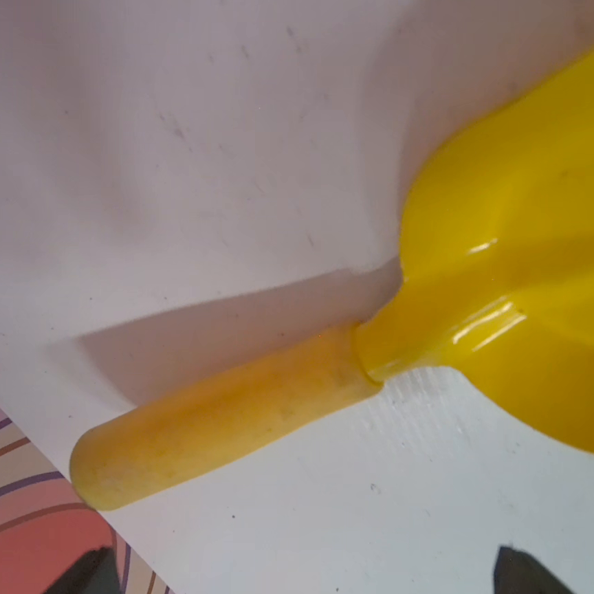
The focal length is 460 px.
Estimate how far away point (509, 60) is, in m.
0.073
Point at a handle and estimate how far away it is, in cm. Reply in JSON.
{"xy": [224, 411], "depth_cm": 11.8}
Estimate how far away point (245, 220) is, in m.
0.107
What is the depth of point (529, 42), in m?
0.071
